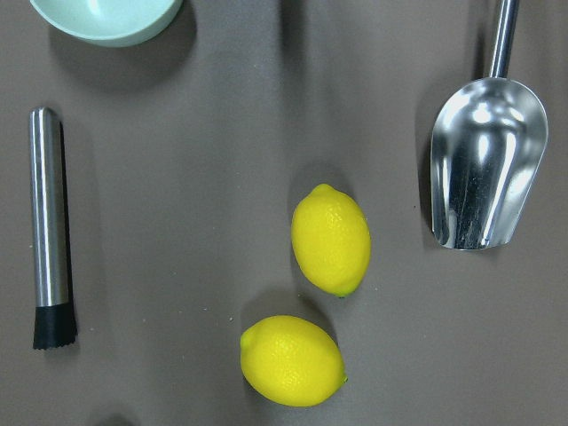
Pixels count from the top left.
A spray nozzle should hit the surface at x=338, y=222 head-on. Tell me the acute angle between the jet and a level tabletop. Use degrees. roughly 78 deg
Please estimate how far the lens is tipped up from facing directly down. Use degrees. roughly 3 deg
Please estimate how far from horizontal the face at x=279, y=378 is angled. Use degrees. roughly 12 deg
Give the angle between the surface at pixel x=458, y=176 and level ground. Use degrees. roughly 12 deg
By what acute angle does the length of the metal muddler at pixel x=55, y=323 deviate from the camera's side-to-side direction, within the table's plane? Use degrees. roughly 86 deg
